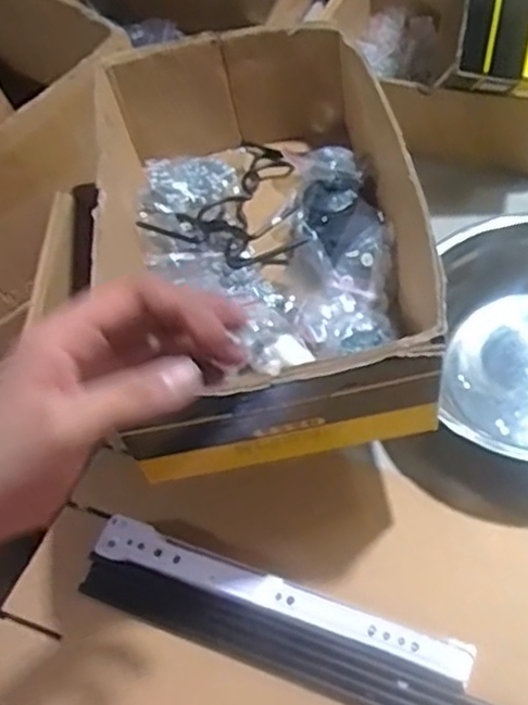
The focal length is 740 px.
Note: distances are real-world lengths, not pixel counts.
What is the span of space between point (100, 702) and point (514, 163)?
25.08 inches

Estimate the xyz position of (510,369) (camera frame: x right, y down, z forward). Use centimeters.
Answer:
(22.4, 1.7, 64.5)

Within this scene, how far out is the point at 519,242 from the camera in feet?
2.10

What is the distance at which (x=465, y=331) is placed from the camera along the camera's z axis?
2.189 ft

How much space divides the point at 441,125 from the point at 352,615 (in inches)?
20.01

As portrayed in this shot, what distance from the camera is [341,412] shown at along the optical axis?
0.47m

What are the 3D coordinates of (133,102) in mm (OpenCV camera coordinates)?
(-108, -213, 666)

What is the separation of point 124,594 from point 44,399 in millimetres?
307

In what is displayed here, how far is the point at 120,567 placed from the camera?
1.916 feet

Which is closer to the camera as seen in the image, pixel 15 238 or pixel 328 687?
pixel 328 687

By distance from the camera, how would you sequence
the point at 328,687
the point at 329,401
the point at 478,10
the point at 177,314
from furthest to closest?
the point at 478,10
the point at 328,687
the point at 329,401
the point at 177,314

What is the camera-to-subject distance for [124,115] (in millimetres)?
676

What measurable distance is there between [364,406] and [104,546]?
25.0 centimetres

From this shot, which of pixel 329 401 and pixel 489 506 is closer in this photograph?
pixel 329 401

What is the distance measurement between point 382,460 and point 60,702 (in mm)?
306

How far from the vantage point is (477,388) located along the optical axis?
642 mm

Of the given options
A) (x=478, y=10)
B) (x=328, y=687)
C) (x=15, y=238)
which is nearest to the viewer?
(x=328, y=687)

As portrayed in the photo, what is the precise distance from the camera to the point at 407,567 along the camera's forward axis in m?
0.55

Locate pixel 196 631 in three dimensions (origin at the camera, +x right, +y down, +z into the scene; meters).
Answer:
(-0.049, 0.213, 0.556)

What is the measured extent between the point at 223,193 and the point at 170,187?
4.7cm

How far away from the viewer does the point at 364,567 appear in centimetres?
55.9

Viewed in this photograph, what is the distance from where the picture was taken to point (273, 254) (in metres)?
0.59

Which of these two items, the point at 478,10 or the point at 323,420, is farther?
the point at 478,10
